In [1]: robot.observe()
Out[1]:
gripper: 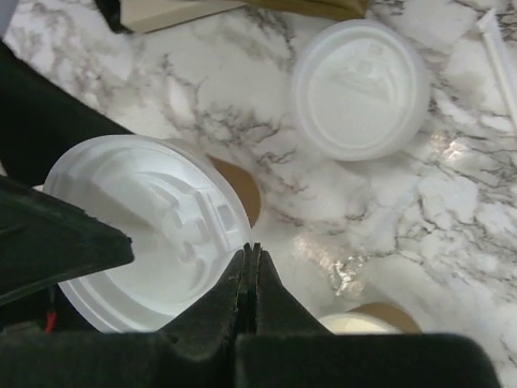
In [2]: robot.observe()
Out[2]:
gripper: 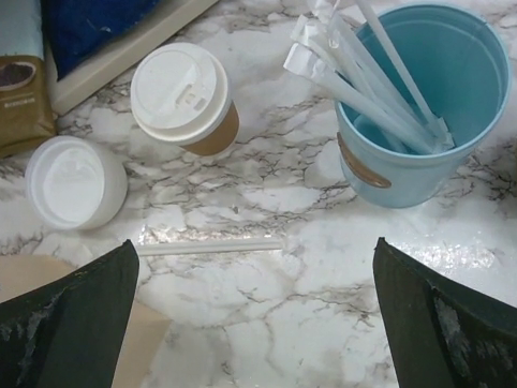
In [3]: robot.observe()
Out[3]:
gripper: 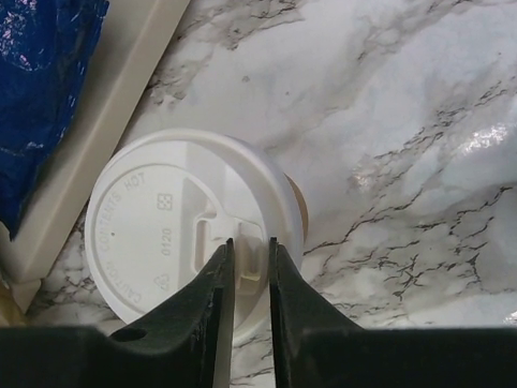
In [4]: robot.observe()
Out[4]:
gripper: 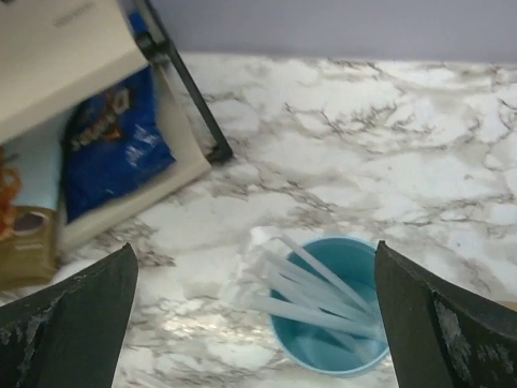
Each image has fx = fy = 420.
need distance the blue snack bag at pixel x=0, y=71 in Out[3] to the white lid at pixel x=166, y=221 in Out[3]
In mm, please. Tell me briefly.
Around 125 millimeters, point to point.
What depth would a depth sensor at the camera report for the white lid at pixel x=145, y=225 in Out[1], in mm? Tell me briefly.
168 millimeters, roughly.
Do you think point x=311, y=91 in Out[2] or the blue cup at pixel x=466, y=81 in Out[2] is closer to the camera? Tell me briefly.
The blue cup at pixel x=466, y=81 in Out[2] is closest.
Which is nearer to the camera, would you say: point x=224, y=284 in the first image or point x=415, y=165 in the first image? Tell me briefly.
Point x=224, y=284 in the first image is in front.
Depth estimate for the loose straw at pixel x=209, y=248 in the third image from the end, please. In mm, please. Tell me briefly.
That's 421 millimeters.
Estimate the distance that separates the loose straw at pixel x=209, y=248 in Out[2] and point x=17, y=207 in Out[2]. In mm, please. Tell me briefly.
It comes to 236 millimeters.
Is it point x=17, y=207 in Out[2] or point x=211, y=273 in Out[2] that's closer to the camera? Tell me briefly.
Point x=211, y=273 in Out[2], by the look of it.
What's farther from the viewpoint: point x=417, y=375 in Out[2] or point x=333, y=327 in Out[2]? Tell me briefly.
I think point x=333, y=327 in Out[2].
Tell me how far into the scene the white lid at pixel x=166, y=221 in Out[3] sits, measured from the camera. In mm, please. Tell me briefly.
The white lid at pixel x=166, y=221 in Out[3] sits about 158 millimeters away.
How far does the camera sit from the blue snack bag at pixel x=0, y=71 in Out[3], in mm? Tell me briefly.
It's roughly 208 millimeters from the lens.
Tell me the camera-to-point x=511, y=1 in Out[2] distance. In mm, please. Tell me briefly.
411 millimeters.
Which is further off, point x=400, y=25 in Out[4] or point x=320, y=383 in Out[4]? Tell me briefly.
Point x=400, y=25 in Out[4] is deeper.
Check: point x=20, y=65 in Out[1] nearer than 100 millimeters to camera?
nope
